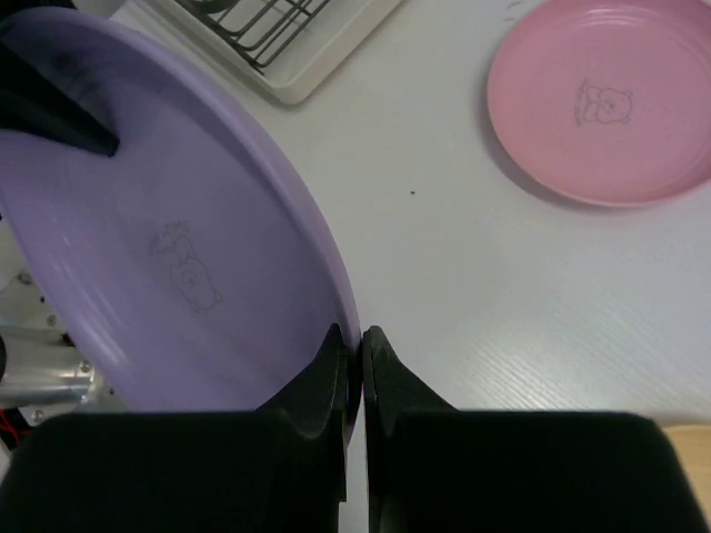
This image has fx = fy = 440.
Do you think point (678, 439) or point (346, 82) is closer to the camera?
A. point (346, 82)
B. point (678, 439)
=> B.
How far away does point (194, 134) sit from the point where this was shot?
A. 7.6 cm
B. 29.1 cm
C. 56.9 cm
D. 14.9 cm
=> D.
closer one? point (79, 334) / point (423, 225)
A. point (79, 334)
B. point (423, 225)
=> A.
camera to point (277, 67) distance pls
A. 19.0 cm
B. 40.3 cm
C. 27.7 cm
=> B.
